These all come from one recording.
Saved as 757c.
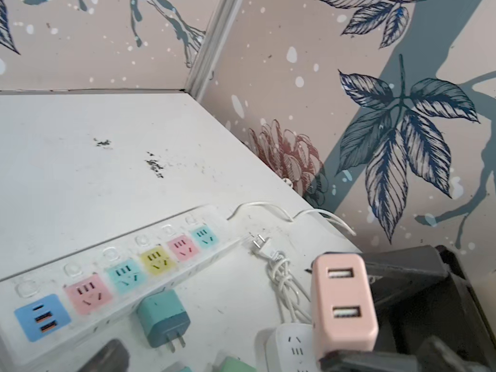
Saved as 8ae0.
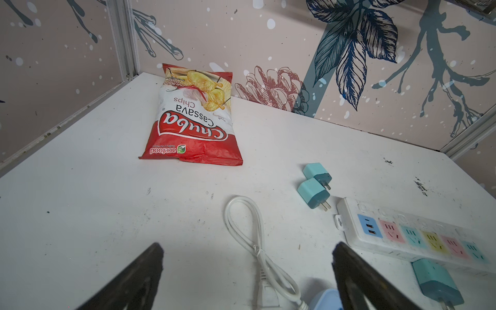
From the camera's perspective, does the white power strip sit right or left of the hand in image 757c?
left

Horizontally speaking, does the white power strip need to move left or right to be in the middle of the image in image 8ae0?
left

